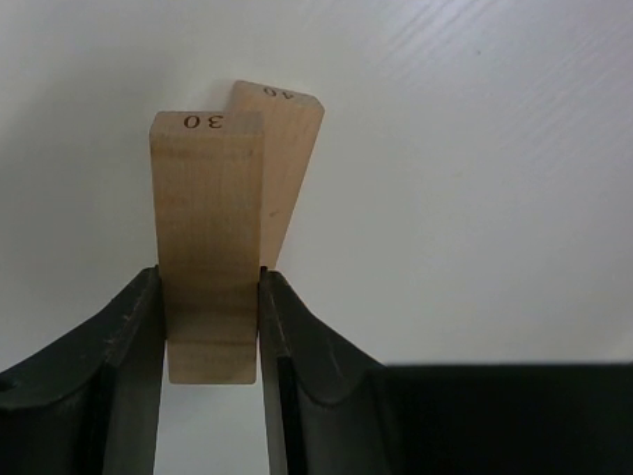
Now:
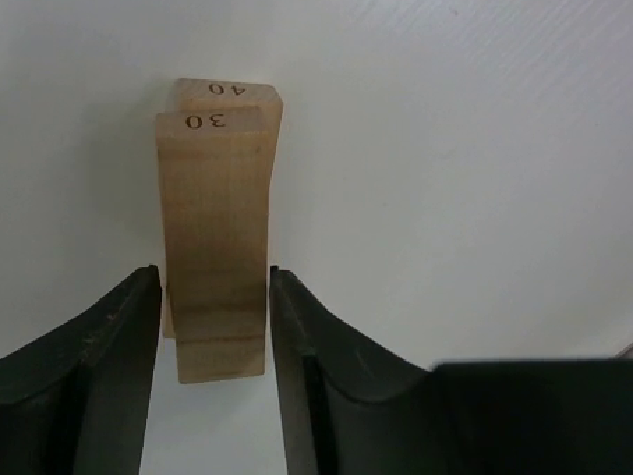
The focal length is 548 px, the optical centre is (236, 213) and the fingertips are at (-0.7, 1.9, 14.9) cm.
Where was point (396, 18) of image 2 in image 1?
[429, 51]
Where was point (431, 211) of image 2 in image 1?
[439, 223]
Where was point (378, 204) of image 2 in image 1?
[393, 211]
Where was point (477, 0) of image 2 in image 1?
[497, 44]
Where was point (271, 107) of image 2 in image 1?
[312, 114]
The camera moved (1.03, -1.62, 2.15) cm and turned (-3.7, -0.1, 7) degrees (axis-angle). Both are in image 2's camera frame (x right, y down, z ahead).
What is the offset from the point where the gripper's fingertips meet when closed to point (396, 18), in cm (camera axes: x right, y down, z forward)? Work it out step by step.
In image 1: (429, 51)
Lens distortion: small
Corrected for the turn = (429, 51) rotated by (3.7, 0.1, -7) degrees = (411, -11)
Disparity in y = -11 - 18 = -29 px
Pixels from centre = -11 - 213 = -224 px
Depth = (focal length × move down - pixels from centre × move ahead) / disparity = (548 × (-1.62) - (-224) × 2.15) / (-29) = (-887.76 - (-481.6)) / (-29) = -406.16 / (-29) = 14.0 cm
Right of the camera = (x - centre x) × depth / focal length = (396 - 236) × 14.0 / 548 = 4.1 cm
Down from the camera = (y - centre y) × depth / focal length = (18 - 213) × 14.0 / 548 = -5.0 cm
Offset = (right, down, depth) - fingertips = (4.1, -5.0, 14.0) - (-0.7, 1.9, 14.9) = (4.8, -6.9, -0.9) cm
Is that point where the fingertips would close? no
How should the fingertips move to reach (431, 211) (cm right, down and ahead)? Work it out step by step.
In image 1: (439, 223)
Lens distortion: small
Corrected for the turn = (439, 223) rotated by (3.7, 0.1, -7) degrees = (438, 163)
Disparity in y = 163 - 211 = -48 px
Pixels from centre = 163 - 213 = -50 px
Depth = (focal length × move down - pixels from centre × move ahead) / disparity = (548 × (-1.62) - (-50) × 2.15) / (-48) = (-887.76 - (-107.5)) / (-48) = -780.26 / (-48) = 16.3 cm
Right of the camera = (x - centre x) × depth / focal length = (431 - 236) × 16.3 / 548 = 5.8 cm
Down from the camera = (y - centre y) × depth / focal length = (211 - 213) × 16.3 / 548 = -0.1 cm
Offset = (right, down, depth) - fingertips = (5.8, -0.1, 16.3) - (-0.7, 1.9, 14.9) = (6.5, -2.0, 1.4) cm
Is that point where the fingertips would close? no
